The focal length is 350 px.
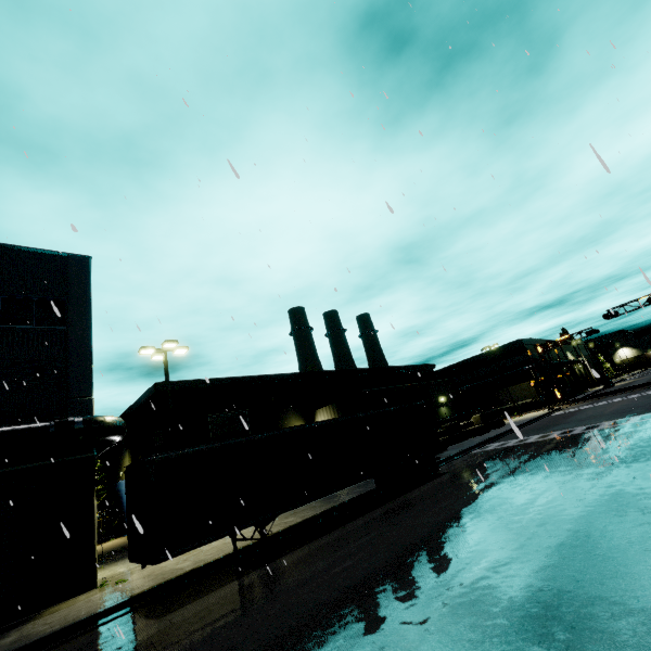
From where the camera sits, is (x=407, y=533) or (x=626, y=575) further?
(x=407, y=533)

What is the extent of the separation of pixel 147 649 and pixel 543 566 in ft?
26.9

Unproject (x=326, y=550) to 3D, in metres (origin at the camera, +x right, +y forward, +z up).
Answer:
(0.02, 11.11, -7.09)

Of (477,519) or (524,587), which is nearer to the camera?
(524,587)

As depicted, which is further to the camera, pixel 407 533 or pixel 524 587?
pixel 407 533

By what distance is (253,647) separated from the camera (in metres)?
6.40

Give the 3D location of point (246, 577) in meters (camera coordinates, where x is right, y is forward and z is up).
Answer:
(-2.36, 10.59, -7.56)

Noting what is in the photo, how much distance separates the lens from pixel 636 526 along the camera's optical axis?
22.6 feet

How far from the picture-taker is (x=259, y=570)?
11.0m

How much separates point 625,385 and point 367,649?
228ft

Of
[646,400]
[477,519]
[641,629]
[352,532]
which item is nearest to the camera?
[641,629]

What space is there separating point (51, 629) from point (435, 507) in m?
12.0

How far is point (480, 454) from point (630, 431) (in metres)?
8.65

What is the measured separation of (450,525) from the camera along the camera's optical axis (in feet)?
33.2

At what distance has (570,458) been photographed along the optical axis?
1453 centimetres

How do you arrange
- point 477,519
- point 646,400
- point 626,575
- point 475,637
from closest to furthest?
1. point 475,637
2. point 626,575
3. point 477,519
4. point 646,400

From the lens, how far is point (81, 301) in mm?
17202

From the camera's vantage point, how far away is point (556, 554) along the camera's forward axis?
6.66 meters

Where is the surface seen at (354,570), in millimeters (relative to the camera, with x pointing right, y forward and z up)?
(715, 8774, -6081)

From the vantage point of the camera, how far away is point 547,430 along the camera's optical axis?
26.1 m

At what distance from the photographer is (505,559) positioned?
7074 millimetres

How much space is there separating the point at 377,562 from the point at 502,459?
12947 millimetres

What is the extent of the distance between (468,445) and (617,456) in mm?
16267
